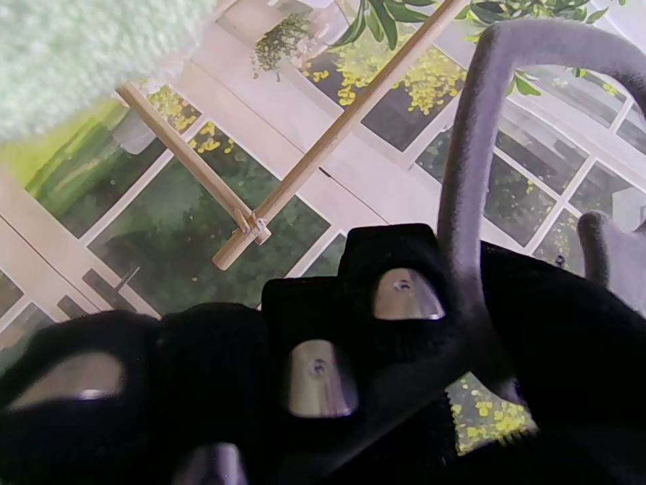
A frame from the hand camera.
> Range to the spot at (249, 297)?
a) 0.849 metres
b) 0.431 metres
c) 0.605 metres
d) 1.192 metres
b) 0.431 metres
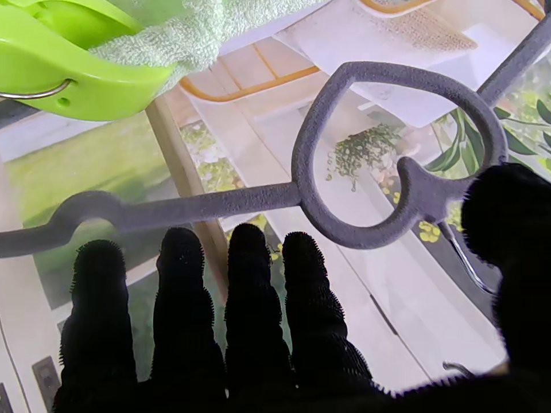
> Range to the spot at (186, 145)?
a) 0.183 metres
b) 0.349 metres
b) 0.349 metres
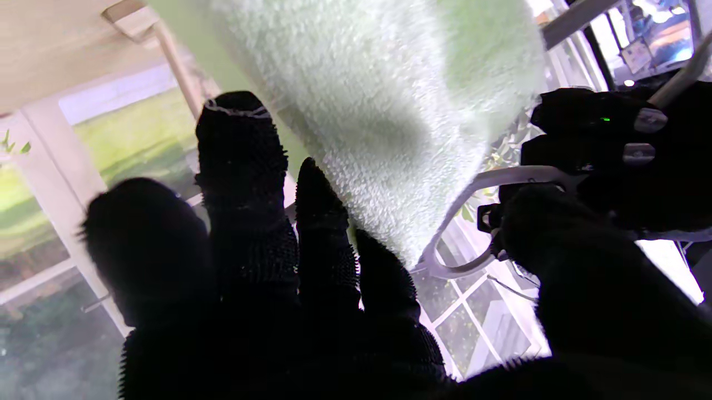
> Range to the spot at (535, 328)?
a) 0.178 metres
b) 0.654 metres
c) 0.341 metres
b) 0.654 metres
